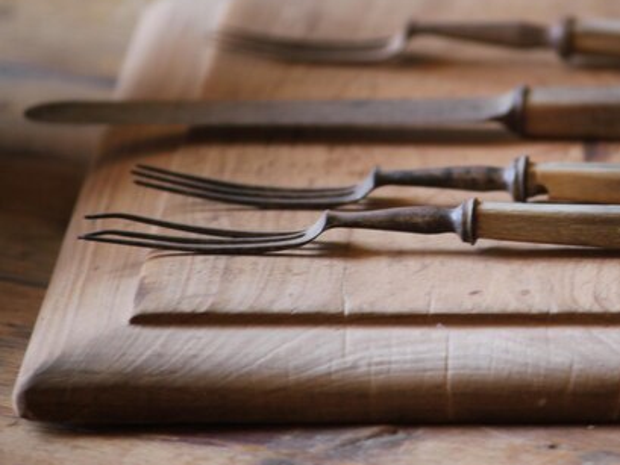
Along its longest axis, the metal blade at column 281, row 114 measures 14.0cm.
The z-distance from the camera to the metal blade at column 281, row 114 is 59.2cm.
